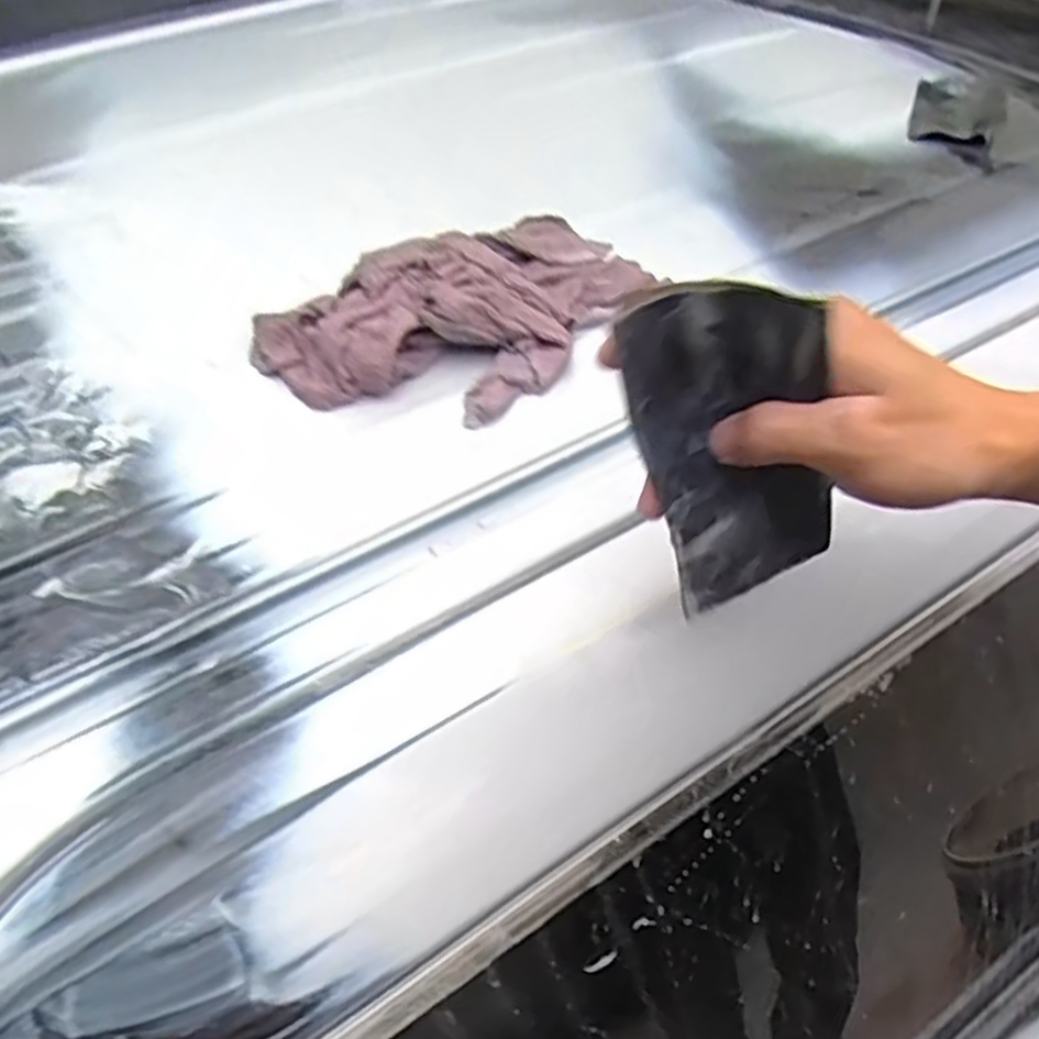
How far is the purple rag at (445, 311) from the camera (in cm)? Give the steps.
Endpoints: (249, 358), (656, 282)
Real size ≈ 25.5 cm
Apparent size = sqrt((656 - 249)^2 + (358 - 282)^2) = 414 px
Focal length ≈ 800 px
Depth = focal length * real size / apparent size = 800 * 25.5 / 414 = 49.3 cm
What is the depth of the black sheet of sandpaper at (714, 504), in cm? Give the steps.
Endpoints: (682, 282), (735, 598)
Real size ≈ 12.3 cm
Apparent size = sqrt((735 - 682)^2 + (598 - 282)^2) = 320 px
Depth = focal length * real size / apparent size = 800 * 12.3 / 320 = 30.8 cm
